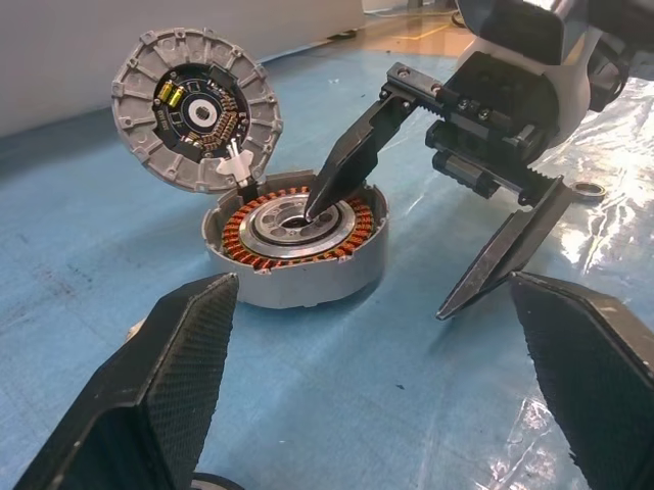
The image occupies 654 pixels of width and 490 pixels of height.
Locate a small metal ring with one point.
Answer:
[587, 188]

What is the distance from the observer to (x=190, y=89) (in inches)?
8.61

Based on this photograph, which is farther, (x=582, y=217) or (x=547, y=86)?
(x=582, y=217)

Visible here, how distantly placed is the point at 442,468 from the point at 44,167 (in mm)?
433

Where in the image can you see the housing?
(306,275)

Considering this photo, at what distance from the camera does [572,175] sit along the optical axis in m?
0.279

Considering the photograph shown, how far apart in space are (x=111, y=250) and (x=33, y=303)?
0.170ft

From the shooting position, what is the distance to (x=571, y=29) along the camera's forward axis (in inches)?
5.23

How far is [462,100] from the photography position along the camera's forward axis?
17.0 cm

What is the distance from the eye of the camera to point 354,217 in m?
0.202

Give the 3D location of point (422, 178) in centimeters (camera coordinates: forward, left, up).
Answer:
(29.0, -6.8, 5.0)

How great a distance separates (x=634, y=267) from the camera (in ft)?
0.648

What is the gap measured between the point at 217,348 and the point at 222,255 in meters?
0.102

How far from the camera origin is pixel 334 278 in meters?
0.176

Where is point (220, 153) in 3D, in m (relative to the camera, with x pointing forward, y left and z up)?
(0.227, 0.061, 0.053)

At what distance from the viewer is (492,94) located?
167 millimetres

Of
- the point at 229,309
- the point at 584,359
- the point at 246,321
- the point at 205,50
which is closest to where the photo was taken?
the point at 584,359

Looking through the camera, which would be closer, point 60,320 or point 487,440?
point 487,440

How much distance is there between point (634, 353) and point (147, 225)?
0.897ft
